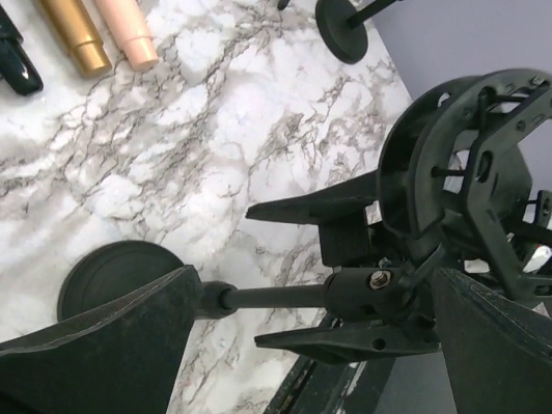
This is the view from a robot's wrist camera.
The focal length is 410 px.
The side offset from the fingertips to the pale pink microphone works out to 180 mm to the left.
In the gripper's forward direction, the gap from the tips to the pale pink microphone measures 289 mm.
